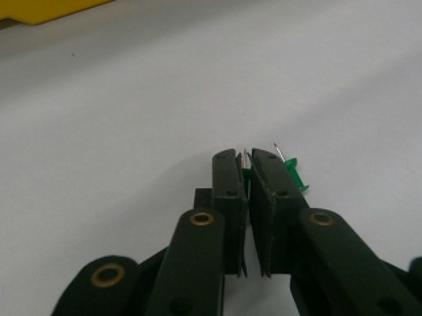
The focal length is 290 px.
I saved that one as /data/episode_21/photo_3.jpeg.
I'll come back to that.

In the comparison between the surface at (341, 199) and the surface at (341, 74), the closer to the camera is the surface at (341, 199).
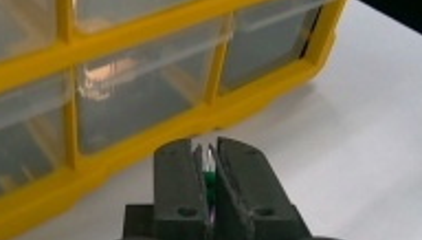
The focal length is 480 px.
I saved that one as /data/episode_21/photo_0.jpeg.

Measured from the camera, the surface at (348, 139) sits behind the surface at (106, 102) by 0.12m.
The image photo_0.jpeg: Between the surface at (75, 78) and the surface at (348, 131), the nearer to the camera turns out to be the surface at (75, 78).
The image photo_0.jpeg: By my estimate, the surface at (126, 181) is 0.33m from the camera.
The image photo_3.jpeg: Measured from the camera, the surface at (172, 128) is 0.13m away.
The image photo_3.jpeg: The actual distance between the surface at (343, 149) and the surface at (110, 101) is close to 0.11m.
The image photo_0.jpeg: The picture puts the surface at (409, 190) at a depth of 0.38m.
